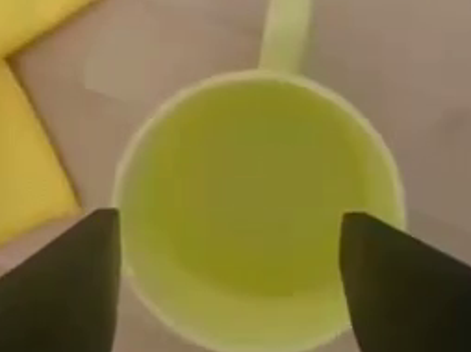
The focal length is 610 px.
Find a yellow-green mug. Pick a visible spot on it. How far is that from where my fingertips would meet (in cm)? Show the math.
Where the fingertips would meet: at (228, 259), depth ≈ 10.9 cm
Yellow-green mug: at (208, 193), depth ≈ 21.5 cm
Forward = object depth − fingertip depth = 21.5 − 10.9 = 10.6 cm
Right of the fingertips ≈ 0.3 cm
Down from the fingertips ≈ -0.5 cm
Distance = √(forward² + right² + down²) = √(10.6² + 0.3² + (-0.5)²) = 10.6 cm
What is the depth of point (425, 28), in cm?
26.1
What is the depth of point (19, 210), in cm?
28.2
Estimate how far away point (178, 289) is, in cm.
19.9
